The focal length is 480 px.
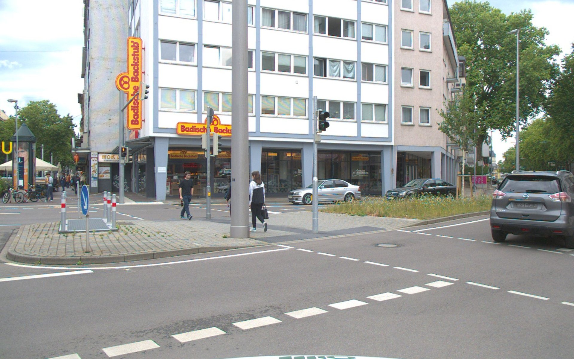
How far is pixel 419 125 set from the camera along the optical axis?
37696 mm

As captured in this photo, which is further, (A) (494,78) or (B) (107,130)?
(A) (494,78)

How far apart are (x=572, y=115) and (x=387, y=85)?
4904cm

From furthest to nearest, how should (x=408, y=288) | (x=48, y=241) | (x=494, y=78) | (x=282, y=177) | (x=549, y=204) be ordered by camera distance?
(x=494, y=78) > (x=282, y=177) > (x=48, y=241) > (x=549, y=204) > (x=408, y=288)

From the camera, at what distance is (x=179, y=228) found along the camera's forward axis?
14575mm

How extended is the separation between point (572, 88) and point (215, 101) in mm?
59927

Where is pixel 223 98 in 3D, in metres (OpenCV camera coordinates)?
(-4.42, -4.85, 31.36)

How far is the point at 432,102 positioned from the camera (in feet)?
126

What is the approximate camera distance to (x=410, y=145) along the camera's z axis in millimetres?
37404

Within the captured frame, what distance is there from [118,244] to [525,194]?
9000 millimetres

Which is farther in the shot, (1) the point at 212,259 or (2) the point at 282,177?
(2) the point at 282,177

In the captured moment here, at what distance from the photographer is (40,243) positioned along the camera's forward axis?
430 inches

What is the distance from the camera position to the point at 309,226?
608 inches

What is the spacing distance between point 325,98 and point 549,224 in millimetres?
24754

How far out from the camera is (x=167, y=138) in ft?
98.1

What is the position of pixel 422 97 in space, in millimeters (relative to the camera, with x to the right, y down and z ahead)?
(10264, -5907, 37889)

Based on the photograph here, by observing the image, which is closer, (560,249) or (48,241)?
(560,249)

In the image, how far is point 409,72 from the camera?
4060 centimetres

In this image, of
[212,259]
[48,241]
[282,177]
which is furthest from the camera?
[282,177]

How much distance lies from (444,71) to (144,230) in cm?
3474

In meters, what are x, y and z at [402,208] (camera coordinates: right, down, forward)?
(4.06, 1.10, 17.65)

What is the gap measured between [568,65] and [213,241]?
72.6m

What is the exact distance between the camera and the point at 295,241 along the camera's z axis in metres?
11.9
